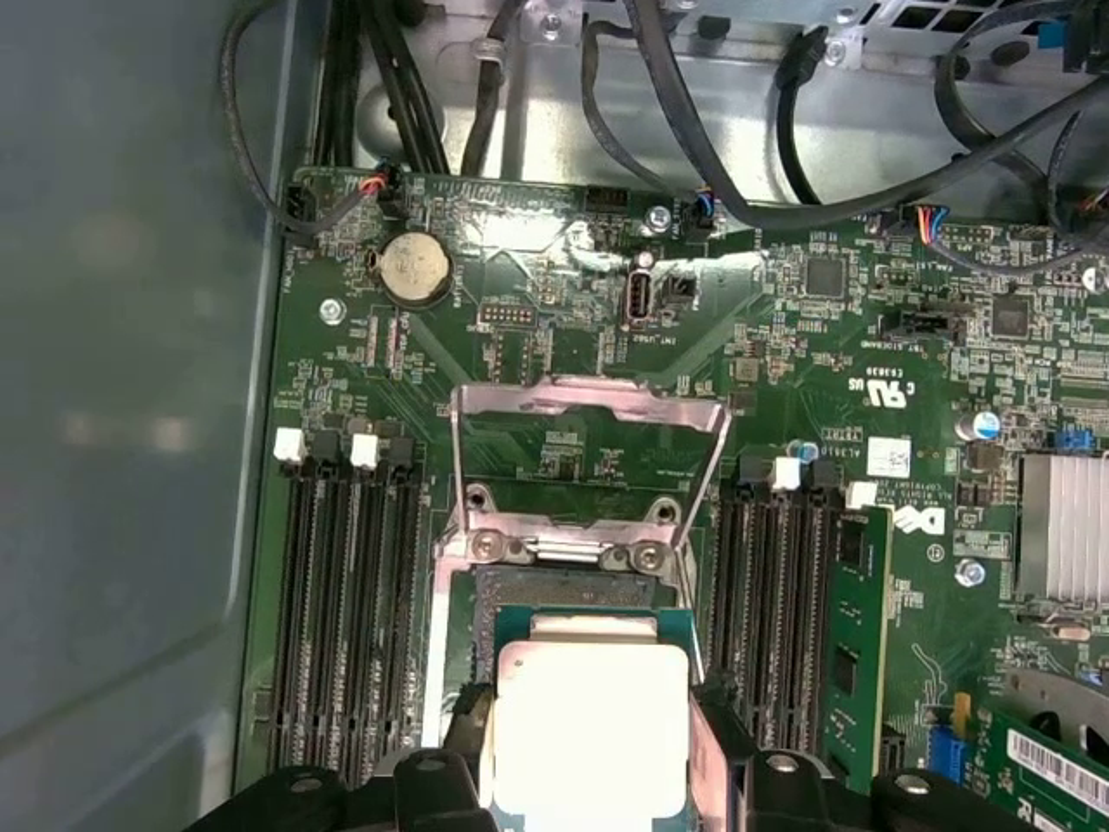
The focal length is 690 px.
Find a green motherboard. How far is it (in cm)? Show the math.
Location: (849, 351)
Endpoints: (265, 480), (1020, 482)
Apparent span = sqrt((1020 - 265)**2 + (482 - 480)**2) = 755 px
True span ~ 22.5 cm
Distance from the camera = focal length * true span / apparent span = 690 * 22.5 / 755 = 20.6 cm
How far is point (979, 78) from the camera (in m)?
0.227
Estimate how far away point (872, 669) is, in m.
0.172
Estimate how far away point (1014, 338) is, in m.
0.208
